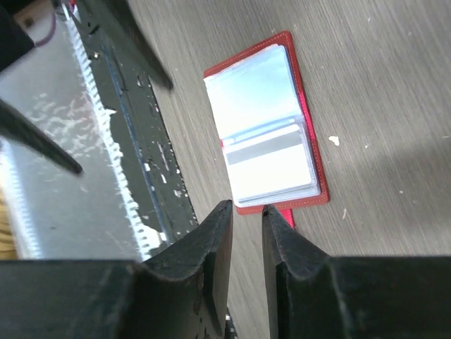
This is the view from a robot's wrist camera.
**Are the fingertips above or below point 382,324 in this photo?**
The fingertips appear above point 382,324 in the photo.

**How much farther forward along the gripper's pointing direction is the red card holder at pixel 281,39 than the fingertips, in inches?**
That'd be 7.4 inches.

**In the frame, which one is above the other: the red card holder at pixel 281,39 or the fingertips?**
The red card holder at pixel 281,39 appears above the fingertips in the frame.

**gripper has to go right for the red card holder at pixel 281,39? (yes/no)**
yes

